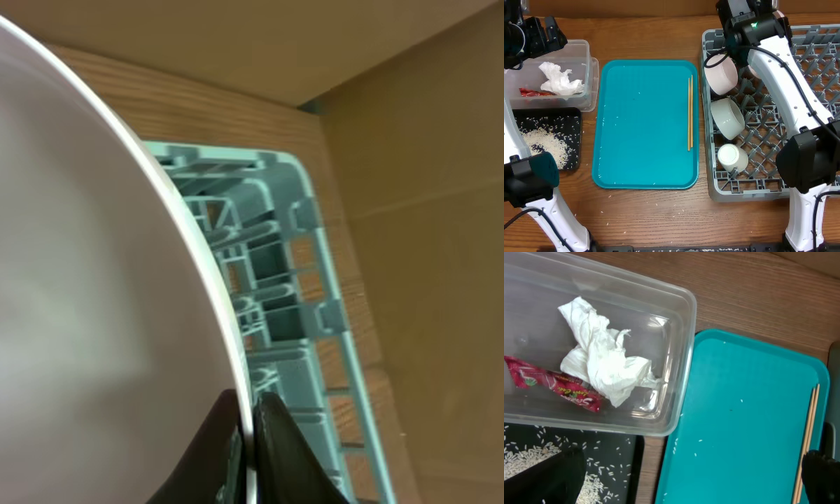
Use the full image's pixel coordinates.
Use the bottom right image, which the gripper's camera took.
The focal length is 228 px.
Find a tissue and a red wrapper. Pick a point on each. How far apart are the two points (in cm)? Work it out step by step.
Tissue: at (603, 357), depth: about 30.7 cm
Red wrapper: at (554, 381), depth: about 29.7 cm
Difference in the image plane: about 7.0 cm
Depth difference = 30.7 - 29.7 = 1.0 cm
Total distance = sqrt(difference in the image plane^2 + depth difference^2) = sqrt(7.0^2 + 1.0^2) = 7.1 cm
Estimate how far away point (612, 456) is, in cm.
35.3
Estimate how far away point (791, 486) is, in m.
0.45
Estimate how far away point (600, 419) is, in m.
0.33
